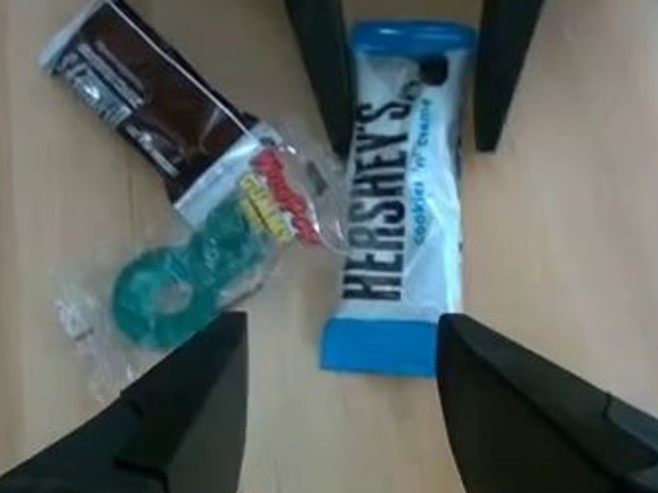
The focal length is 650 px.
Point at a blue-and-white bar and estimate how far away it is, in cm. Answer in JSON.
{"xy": [399, 216], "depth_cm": 15.0}
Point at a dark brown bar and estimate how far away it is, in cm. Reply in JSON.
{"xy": [148, 94], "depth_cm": 16.9}
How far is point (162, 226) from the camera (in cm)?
16.8
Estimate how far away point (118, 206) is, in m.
0.171
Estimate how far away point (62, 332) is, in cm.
16.1
